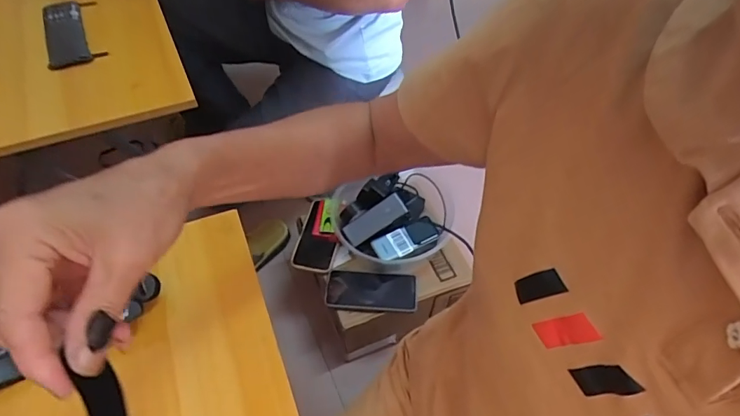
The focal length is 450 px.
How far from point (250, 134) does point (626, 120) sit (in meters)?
0.22

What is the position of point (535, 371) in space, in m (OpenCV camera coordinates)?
(0.100, 0.098, 0.267)

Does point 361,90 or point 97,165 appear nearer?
point 361,90

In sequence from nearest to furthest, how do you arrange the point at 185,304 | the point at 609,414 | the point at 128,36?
1. the point at 609,414
2. the point at 185,304
3. the point at 128,36

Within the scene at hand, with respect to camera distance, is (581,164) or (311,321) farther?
(311,321)

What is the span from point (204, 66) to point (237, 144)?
33.04 inches

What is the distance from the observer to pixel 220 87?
42.41 inches

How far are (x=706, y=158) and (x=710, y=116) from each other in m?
0.02

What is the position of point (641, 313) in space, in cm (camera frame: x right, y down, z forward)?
(12.3, 4.8, 20.2)

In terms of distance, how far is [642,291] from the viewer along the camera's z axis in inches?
7.84

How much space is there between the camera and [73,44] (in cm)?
76.2

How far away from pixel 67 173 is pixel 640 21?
1.31m

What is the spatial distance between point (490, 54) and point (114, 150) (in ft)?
3.95

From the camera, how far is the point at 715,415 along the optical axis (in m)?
0.18

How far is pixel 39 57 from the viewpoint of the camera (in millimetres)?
706

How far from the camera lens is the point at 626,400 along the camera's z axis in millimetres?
215

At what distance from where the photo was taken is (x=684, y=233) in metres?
0.18

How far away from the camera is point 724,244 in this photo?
15.4cm

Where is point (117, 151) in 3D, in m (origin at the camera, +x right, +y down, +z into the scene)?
(-0.670, -0.149, 1.208)

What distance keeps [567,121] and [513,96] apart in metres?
0.04

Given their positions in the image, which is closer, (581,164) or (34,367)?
(34,367)

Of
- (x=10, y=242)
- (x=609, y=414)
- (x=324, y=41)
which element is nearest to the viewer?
(x=10, y=242)

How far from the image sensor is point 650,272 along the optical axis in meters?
0.19
